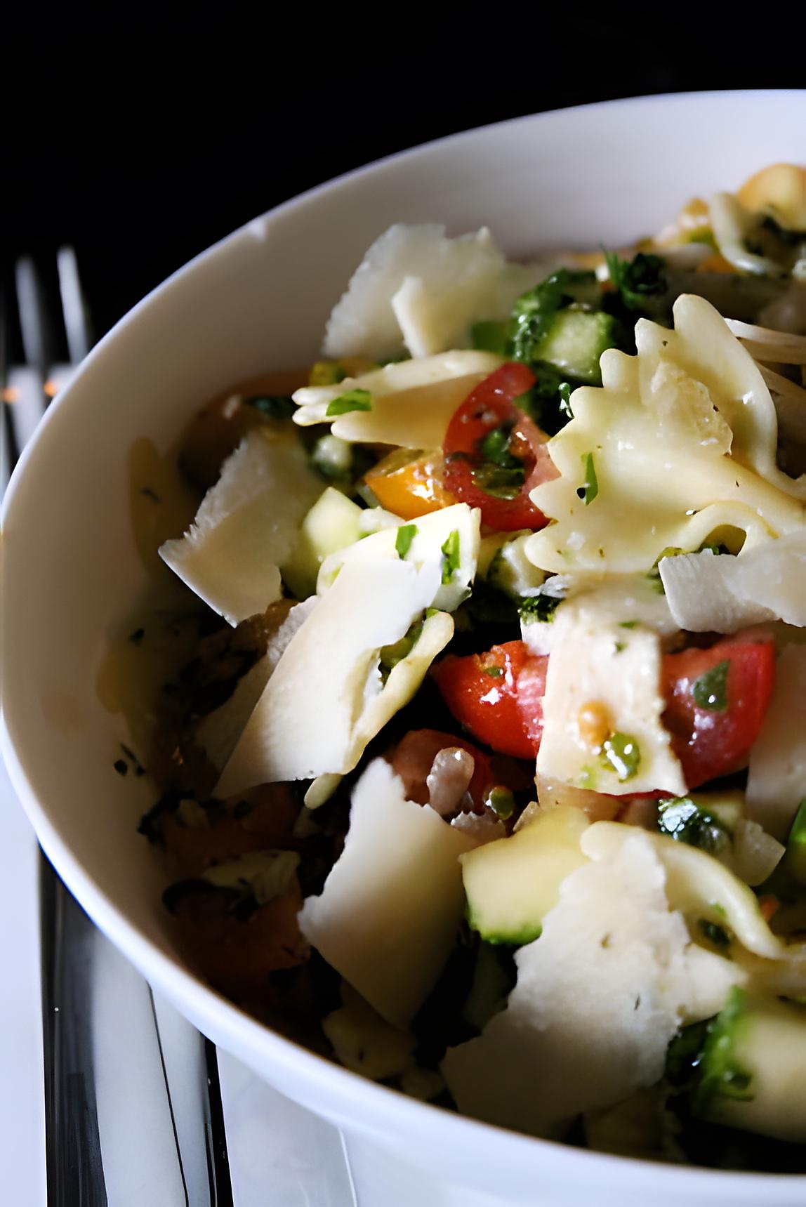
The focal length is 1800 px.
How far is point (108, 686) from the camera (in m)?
0.253
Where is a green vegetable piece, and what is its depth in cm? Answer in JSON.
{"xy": [723, 1056], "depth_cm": 19.9}
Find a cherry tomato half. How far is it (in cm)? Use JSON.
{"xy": [497, 453], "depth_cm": 25.4}
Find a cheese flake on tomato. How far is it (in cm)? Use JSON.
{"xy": [391, 897], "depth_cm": 21.9}
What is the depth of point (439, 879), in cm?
22.1
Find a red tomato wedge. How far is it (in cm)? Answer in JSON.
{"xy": [688, 691], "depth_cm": 21.9}
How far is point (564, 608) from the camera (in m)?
0.228
